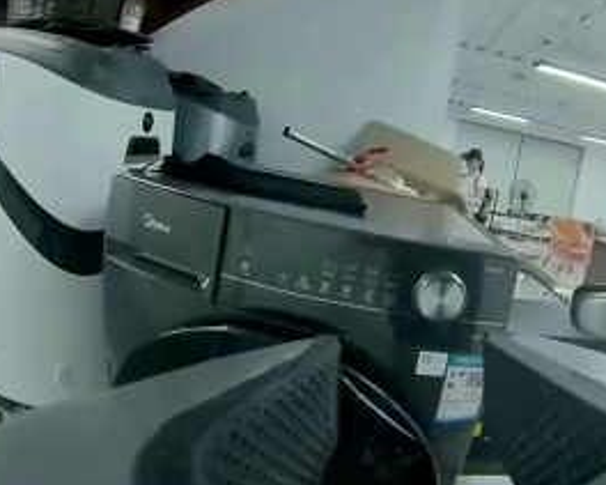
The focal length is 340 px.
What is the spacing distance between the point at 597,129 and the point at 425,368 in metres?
6.795

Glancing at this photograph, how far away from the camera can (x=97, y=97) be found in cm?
69.8

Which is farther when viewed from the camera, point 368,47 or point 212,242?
point 368,47

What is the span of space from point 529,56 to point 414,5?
8.811 feet

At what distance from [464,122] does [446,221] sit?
6.196 meters

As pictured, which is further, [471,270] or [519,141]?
[519,141]

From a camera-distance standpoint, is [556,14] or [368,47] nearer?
[368,47]

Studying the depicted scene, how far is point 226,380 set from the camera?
0.093 metres

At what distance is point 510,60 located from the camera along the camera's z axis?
3241mm

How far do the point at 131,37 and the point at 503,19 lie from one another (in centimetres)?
327.7

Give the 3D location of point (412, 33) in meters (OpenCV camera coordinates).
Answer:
(0.548, -1.137, 1.598)

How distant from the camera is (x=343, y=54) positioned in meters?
1.682

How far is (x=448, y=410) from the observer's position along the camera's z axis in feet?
1.487

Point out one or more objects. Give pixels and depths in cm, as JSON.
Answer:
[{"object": "door", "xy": [377, 458], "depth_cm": 43.6}]

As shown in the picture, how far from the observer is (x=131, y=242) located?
516 millimetres

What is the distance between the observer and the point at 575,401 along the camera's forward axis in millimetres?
64

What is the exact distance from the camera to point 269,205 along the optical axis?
1.614ft

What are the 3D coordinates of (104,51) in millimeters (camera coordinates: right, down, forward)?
(-480, -402, 715)
